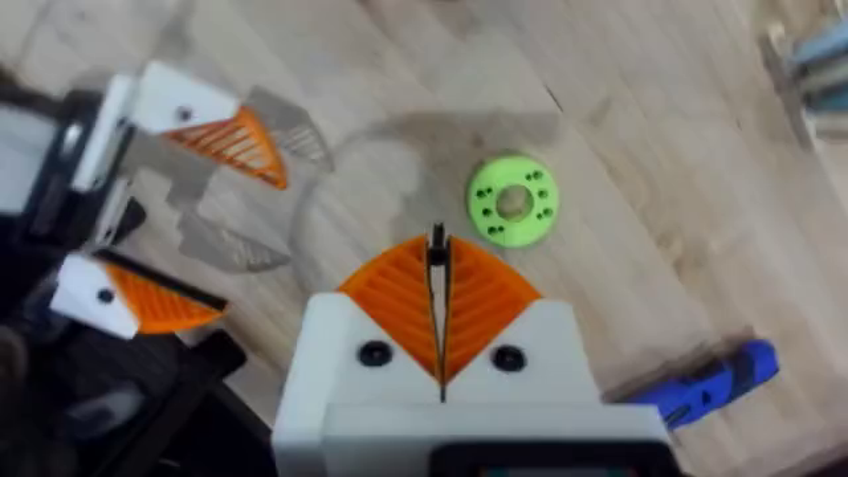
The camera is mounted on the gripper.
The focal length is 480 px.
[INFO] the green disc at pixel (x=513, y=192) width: 8.8 cm.
